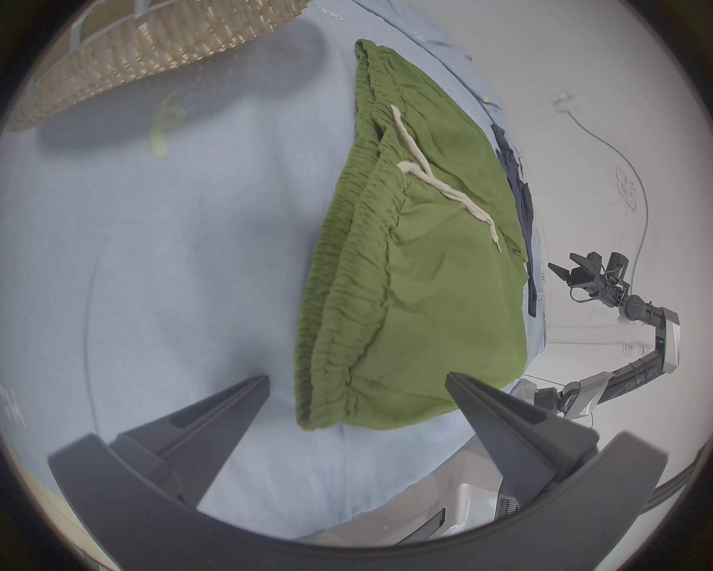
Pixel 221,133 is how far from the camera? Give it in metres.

0.076 m

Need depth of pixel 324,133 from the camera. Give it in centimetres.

11.3 cm

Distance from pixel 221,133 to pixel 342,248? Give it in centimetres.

9.8 cm

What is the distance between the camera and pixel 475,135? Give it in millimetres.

204 mm

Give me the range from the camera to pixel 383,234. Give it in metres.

0.107 m

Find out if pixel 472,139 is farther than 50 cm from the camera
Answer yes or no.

no

